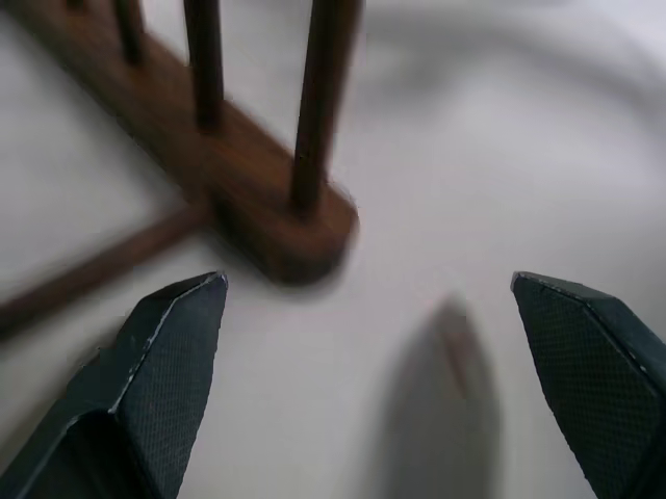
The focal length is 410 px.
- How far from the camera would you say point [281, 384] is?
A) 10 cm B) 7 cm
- A) 10 cm
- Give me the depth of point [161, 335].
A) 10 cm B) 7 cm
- B) 7 cm
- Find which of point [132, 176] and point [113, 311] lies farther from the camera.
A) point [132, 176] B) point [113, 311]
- A) point [132, 176]
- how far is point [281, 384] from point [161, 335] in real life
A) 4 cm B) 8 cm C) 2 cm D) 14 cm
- A) 4 cm
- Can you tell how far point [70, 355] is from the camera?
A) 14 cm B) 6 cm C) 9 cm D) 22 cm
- C) 9 cm
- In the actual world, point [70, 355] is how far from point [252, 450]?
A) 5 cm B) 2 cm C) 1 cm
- A) 5 cm
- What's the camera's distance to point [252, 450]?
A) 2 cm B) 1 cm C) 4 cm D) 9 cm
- D) 9 cm
